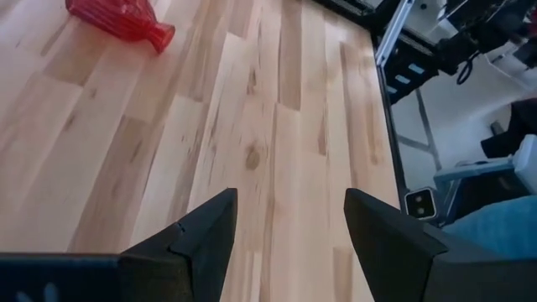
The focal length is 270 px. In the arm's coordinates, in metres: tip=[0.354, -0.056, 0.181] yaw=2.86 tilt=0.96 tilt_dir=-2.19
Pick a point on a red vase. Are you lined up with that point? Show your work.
Red vase: at (123, 17)
Going straight down, the gripper lands at: (196, 265)
Offset right in the image ≈ -0.127 m
Offset up in the image ≈ 0.248 m
Image right, in the arm's axes = (cos(yaw), sin(yaw)) = (cos(2.86), sin(2.86)) = (-0.961, 0.278)
Image up, in the arm's axes = (-sin(yaw), cos(yaw)) = (-0.278, -0.961)
Move = offset right × image right + offset up × image up = -0.127 × (-0.961, 0.278) + 0.248 × (-0.278, -0.961) = (0.053, -0.274) m
Goal = tip + move = (0.354, -0.056) + (0.053, -0.274) = (0.407, -0.330) m
Length of the move = √(0.053² + (-0.274)²) = 0.279 m
Lined up (within 0.02 m)? 0.279 ≥ 0.02, so no
